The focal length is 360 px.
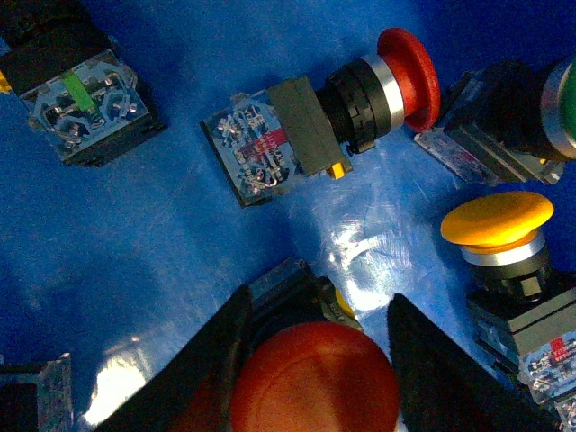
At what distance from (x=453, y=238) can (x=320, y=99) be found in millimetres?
72

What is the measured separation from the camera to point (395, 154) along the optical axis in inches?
6.01

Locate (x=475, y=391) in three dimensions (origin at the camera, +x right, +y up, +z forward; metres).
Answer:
(0.036, -0.033, 0.069)

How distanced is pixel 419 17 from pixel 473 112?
6.1 centimetres

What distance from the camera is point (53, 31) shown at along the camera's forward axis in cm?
11.1

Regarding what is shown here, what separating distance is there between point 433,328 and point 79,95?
122mm

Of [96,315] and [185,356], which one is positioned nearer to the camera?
[185,356]

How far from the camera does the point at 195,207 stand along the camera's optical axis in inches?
5.70

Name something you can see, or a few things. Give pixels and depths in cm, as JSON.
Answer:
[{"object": "loose contact block", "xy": [85, 103], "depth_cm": 11.3}, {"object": "red button", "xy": [315, 382], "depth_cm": 7.8}, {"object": "yellow button", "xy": [496, 220], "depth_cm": 12.7}]

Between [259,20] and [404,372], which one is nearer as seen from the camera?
[404,372]

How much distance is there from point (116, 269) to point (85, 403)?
0.056m

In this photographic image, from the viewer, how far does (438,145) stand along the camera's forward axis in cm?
14.1

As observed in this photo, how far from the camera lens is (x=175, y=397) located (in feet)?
0.209

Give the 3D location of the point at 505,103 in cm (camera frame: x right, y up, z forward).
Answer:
(6.7, 3.6, 11.0)

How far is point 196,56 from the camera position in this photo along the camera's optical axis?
14.4 centimetres

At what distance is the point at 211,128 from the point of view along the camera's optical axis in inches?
4.82

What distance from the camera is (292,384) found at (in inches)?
3.06
